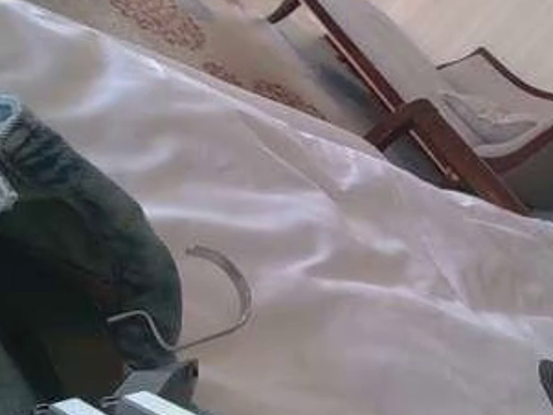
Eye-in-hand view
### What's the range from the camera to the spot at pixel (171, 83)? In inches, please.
23.7 inches.

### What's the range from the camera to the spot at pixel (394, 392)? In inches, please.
20.1 inches.

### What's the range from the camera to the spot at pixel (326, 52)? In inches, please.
166.5 inches.

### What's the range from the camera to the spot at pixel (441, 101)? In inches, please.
122.1 inches.

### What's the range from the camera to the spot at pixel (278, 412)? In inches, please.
17.2 inches.

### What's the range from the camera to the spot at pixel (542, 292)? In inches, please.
38.4 inches.

